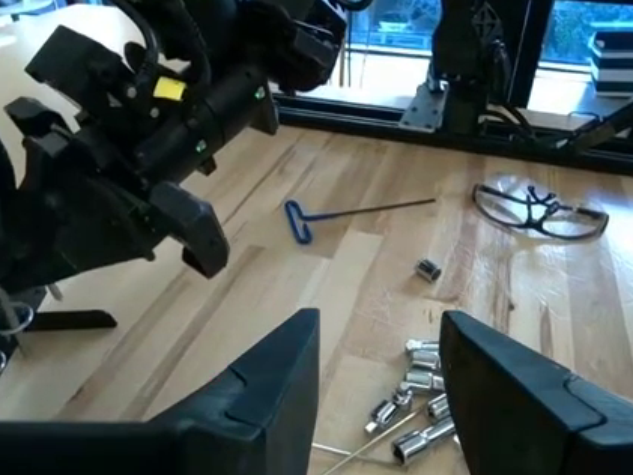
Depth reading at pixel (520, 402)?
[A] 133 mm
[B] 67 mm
B
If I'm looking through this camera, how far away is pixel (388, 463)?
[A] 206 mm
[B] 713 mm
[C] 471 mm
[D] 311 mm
D
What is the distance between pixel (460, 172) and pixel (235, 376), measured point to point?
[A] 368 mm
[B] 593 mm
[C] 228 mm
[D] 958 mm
B
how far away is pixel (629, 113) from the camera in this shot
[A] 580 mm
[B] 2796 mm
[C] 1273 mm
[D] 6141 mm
A
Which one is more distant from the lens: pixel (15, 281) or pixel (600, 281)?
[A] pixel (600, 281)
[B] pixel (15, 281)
A
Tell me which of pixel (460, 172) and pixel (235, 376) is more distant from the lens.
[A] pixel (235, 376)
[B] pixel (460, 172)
B
